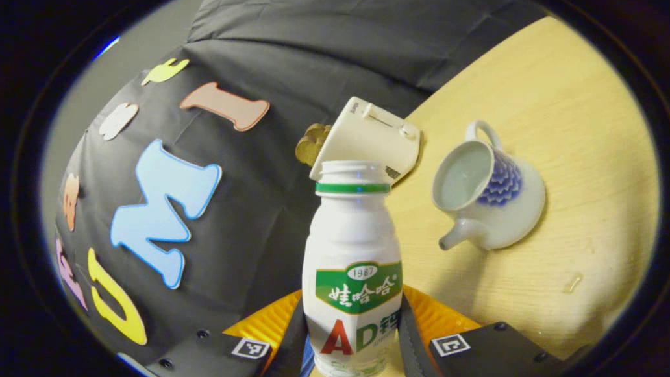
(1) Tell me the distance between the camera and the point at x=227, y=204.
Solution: 0.452 m
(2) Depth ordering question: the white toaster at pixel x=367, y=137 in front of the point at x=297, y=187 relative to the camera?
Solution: Yes
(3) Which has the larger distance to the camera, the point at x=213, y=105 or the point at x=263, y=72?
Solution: The point at x=263, y=72
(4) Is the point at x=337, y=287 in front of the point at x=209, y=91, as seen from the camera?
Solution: Yes
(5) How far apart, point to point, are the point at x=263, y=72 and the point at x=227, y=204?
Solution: 0.564 m
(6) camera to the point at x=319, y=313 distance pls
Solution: 0.089 m
